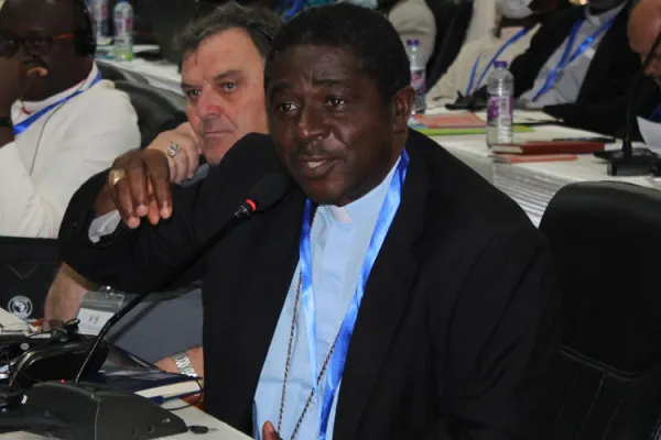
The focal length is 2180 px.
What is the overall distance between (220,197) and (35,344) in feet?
1.94

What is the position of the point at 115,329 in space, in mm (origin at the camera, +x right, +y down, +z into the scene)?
(-431, 219, 4355)

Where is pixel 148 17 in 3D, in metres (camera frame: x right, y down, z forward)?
(-1.14, -1.27, 13.66)

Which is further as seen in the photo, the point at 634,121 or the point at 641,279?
the point at 634,121

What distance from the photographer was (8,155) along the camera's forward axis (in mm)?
5898

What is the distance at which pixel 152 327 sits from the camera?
4312 mm

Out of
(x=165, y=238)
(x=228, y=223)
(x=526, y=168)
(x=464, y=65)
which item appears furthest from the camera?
(x=464, y=65)

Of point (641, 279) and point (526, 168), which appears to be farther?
point (526, 168)

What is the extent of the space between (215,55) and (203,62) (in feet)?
0.11

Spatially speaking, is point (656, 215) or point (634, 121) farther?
point (634, 121)

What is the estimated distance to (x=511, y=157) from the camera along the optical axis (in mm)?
5746

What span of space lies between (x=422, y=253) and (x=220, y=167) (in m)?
0.75

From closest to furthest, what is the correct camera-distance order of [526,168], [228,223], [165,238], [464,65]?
[228,223], [165,238], [526,168], [464,65]

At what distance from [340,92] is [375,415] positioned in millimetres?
443

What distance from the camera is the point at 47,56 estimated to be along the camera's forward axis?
6.30 meters

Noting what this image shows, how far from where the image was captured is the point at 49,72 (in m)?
6.33

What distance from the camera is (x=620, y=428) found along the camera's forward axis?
3031mm

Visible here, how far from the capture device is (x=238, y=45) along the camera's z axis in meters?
4.47

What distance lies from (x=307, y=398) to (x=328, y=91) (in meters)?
0.46

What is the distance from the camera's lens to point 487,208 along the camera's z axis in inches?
119

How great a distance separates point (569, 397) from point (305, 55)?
0.66m

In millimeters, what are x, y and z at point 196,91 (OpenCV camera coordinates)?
(-276, -265, 4488)

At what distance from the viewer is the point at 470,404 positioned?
9.38ft
